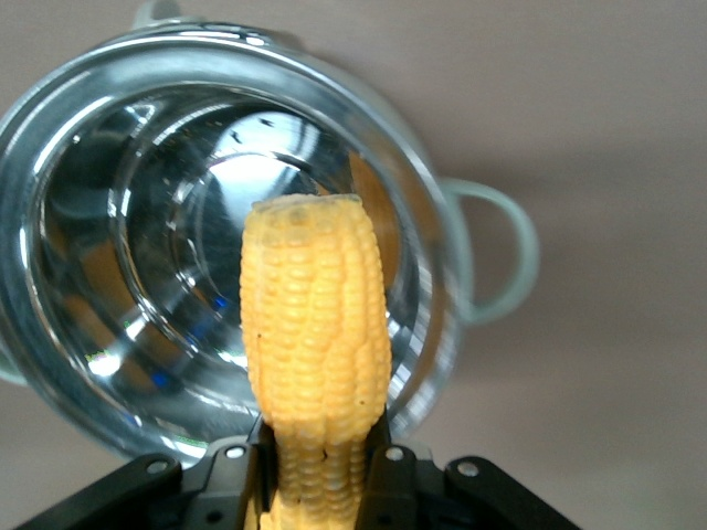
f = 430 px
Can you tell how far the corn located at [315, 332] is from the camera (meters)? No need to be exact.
0.12 m
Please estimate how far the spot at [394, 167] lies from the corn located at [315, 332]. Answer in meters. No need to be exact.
0.09 m
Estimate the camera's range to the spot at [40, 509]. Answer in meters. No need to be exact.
0.46 m
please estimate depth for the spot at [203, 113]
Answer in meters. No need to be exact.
0.26 m
